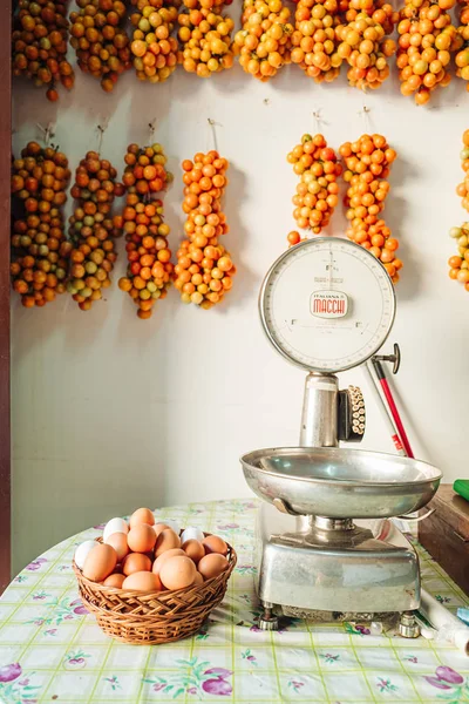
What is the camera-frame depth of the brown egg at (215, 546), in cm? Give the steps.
Edge pixels: (203, 545), (227, 545)
True size across the view ≈ 4.2 cm
Size in pixels = 227 - 203 = 24 px
Focal length ≈ 640 px
Depth = focal length * true size / size in pixels = 640 * 4.2 / 24 = 112.0 cm
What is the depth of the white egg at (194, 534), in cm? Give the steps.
Edge pixels: (180, 535), (204, 535)
True size across the view ≈ 4.3 cm
Size in pixels = 204 - 180 = 24 px
Depth = focal length * true size / size in pixels = 640 * 4.3 / 24 = 114.7 cm
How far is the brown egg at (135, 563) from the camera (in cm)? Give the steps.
Edge pixels: (122, 566), (151, 566)
True size across the view ≈ 4.6 cm
Size in pixels = 151 - 122 = 29 px
Depth = focal length * true size / size in pixels = 640 * 4.6 / 29 = 101.5 cm
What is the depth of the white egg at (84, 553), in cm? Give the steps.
Edge pixels: (94, 539), (78, 567)
True size across the view ≈ 5.4 cm
Size in pixels = sqrt((94 - 78)^2 + (567 - 539)^2) = 32 px
Depth = focal length * true size / size in pixels = 640 * 5.4 / 32 = 108.0 cm
